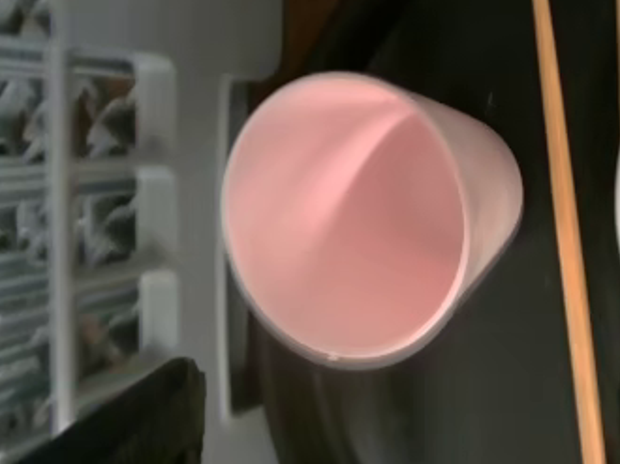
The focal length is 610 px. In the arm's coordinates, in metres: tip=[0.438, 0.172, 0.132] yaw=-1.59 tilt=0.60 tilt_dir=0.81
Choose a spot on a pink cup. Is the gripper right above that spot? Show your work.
Pink cup: at (419, 186)
Going straight down, the gripper lands at: (578, 256)
Offset right in the image ≈ -0.056 m
Offset up in the image ≈ 0.023 m
Image right, in the arm's axes = (cos(yaw), sin(yaw)) = (cos(-1.59), sin(-1.59)) = (-0.019, -1.000)
Image up, in the arm's axes = (-sin(yaw), cos(yaw)) = (1.000, -0.019)
Move = offset right × image right + offset up × image up = -0.056 × (-0.019, -1.000) + 0.023 × (1.000, -0.019) = (0.024, 0.056) m
Goal = tip + move = (0.438, 0.172) + (0.024, 0.056) = (0.462, 0.228) m
Length of the move = √(0.024² + 0.056²) = 0.061 m
Lined up (within 0.02 m)? 0.061 ≥ 0.02, so no
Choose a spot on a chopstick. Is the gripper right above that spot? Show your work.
Chopstick: at (549, 68)
Going straight down, the gripper lands at: (578, 256)
Offset right in the image ≈ -0.010 m
Offset up in the image ≈ 0.066 m
Image right, in the arm's axes = (cos(yaw), sin(yaw)) = (cos(-1.59), sin(-1.59)) = (-0.019, -1.000)
Image up, in the arm's axes = (-sin(yaw), cos(yaw)) = (1.000, -0.019)
Move = offset right × image right + offset up × image up = -0.010 × (-0.019, -1.000) + 0.066 × (1.000, -0.019) = (0.066, 0.009) m
Goal = tip + move = (0.438, 0.172) + (0.066, 0.009) = (0.504, 0.181) m
Length of the move = √(0.066² + 0.009²) = 0.067 m
Lined up (within 0.02 m)? 0.067 ≥ 0.02, so no
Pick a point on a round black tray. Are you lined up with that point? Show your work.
Round black tray: at (436, 433)
Going straight down, the gripper lands at: (578, 256)
Offset right in the image ≈ -0.057 m
Offset up in the image ≈ -0.079 m
Image right, in the arm's axes = (cos(yaw), sin(yaw)) = (cos(-1.59), sin(-1.59)) = (-0.019, -1.000)
Image up, in the arm's axes = (-sin(yaw), cos(yaw)) = (1.000, -0.019)
Move = offset right × image right + offset up × image up = -0.057 × (-0.019, -1.000) + (-0.079) × (1.000, -0.019) = (-0.078, 0.059) m
Goal = tip + move = (0.438, 0.172) + (-0.078, 0.059) = (0.360, 0.231) m
Length of the move = √((-0.078)² + 0.059²) = 0.098 m
Lined up (within 0.02 m)? 0.098 ≥ 0.02, so no
